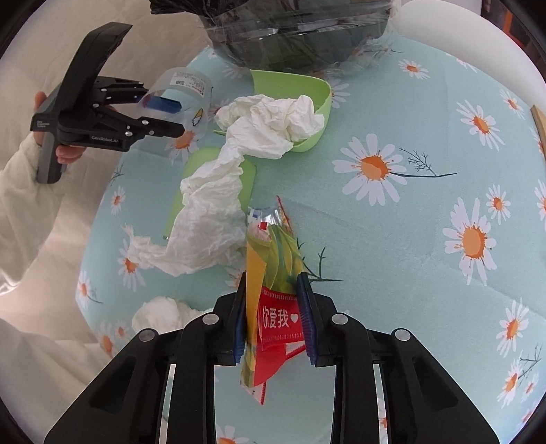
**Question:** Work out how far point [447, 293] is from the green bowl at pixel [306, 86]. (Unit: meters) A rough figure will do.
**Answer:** 0.19 meters

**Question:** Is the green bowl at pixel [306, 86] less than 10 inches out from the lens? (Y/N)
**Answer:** Y

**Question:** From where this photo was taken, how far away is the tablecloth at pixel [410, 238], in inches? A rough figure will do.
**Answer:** 5 inches

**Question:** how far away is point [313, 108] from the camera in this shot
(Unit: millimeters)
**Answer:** 113 millimeters

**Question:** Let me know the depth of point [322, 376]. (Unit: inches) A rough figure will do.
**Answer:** 5 inches

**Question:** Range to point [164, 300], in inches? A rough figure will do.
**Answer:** 5 inches

